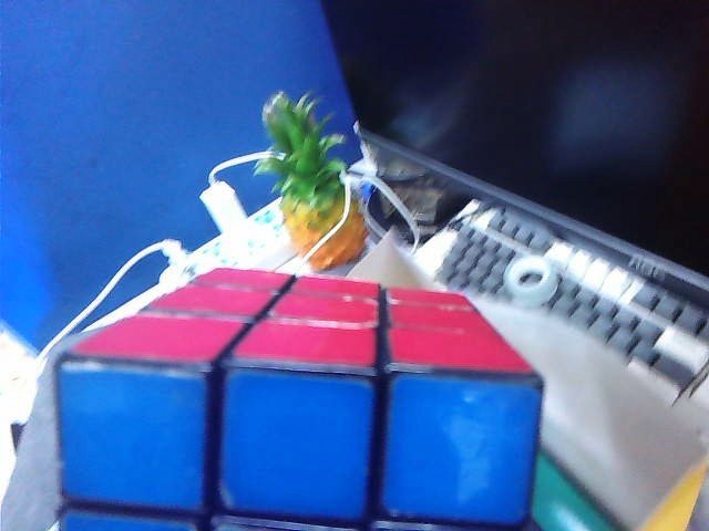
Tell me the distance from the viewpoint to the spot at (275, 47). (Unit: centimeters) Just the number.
66.8
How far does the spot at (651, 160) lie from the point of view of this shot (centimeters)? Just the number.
27.9
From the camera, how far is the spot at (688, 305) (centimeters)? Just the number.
42.8
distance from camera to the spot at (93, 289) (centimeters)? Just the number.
66.7
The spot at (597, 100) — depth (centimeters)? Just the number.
28.2
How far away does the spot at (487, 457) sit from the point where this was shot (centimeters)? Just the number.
7.3
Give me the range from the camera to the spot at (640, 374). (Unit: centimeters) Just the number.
40.3
